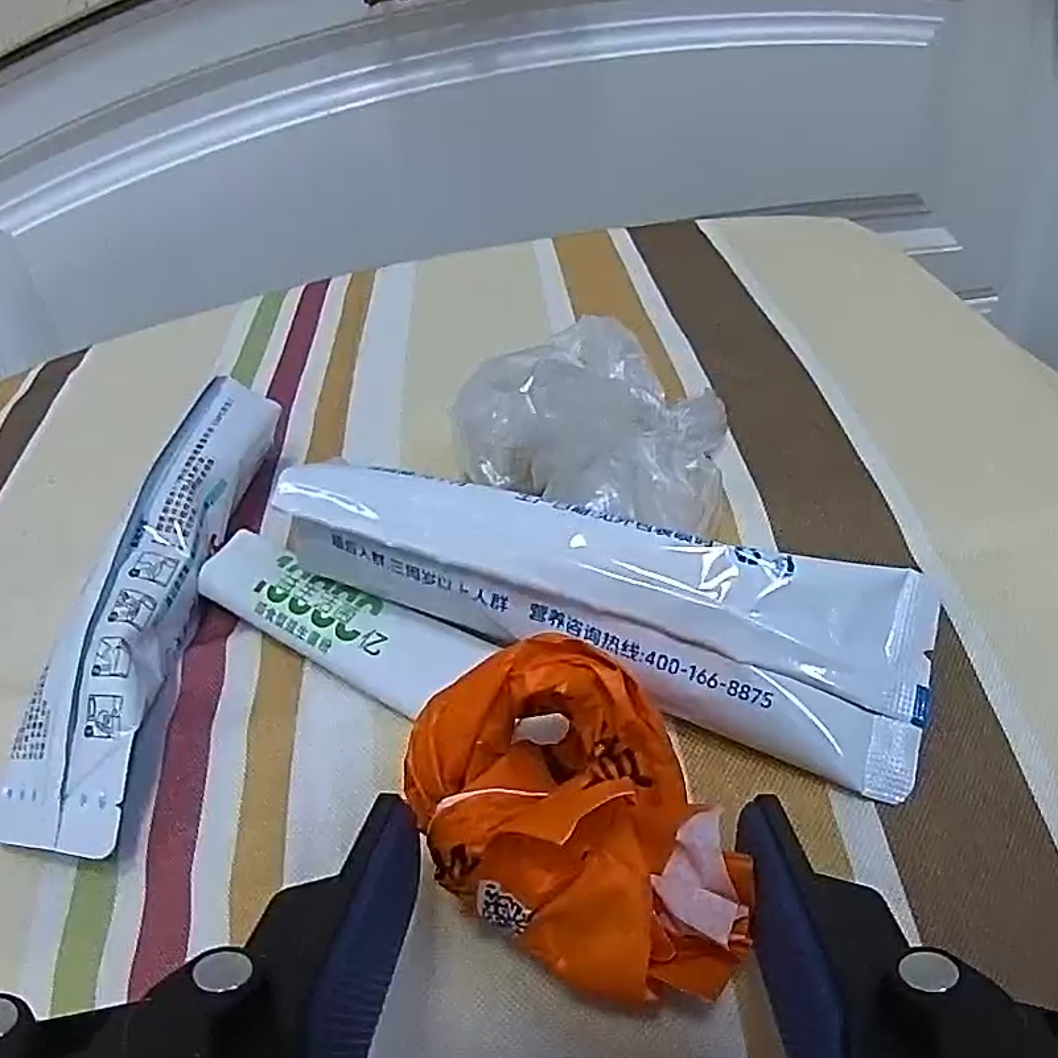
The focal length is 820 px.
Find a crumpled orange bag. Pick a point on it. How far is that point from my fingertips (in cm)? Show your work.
Where the fingertips would meet: at (580, 830), depth ≈ 13.1 cm
Crumpled orange bag: at (567, 818), depth ≈ 10.6 cm
Forward = object depth - fingertip depth = 10.6 - 13.1 = -2.5 cm
Right of the fingertips ≈ -0.2 cm
Down from the fingertips ≈ -0.8 cm
Distance = sqrt(forward^2 + right^2 + down^2) = sqrt((-2.5)^2 + (-0.2)^2 + (-0.8)^2) = 2.6 cm
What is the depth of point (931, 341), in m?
0.23
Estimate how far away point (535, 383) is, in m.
0.17
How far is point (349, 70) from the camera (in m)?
0.35
